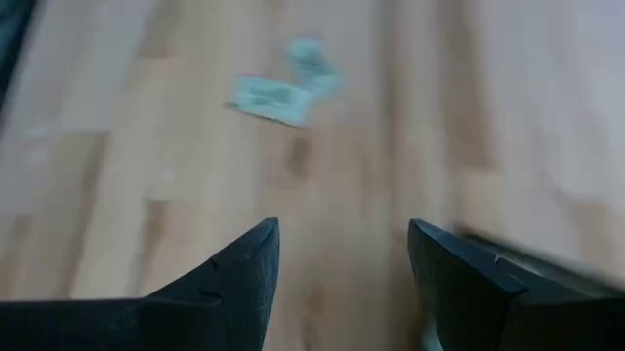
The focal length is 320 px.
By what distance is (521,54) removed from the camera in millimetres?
272

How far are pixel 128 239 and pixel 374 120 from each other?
0.208 meters

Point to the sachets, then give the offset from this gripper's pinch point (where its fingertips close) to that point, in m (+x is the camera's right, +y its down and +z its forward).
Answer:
(278, 88), offset (-0.043, -0.091, 0.155)

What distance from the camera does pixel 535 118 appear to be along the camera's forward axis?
9.99 inches

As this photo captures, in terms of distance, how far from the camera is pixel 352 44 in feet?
0.914

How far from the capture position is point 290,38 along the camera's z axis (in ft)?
0.922

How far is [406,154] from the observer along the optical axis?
0.812 ft

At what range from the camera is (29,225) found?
0.781ft

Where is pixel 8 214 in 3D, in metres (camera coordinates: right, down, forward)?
(-0.237, 0.030, 0.241)

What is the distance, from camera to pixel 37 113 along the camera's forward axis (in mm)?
266

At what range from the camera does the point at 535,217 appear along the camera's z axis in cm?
23.1

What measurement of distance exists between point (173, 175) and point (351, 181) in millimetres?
138

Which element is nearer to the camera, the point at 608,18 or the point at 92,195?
the point at 92,195

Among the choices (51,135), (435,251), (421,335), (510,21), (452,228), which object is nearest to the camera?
(435,251)

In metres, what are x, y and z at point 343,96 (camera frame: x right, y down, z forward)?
(0.021, -0.066, 0.264)

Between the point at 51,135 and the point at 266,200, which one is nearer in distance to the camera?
the point at 266,200

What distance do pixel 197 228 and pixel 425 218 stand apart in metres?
0.167

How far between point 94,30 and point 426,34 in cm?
30.2
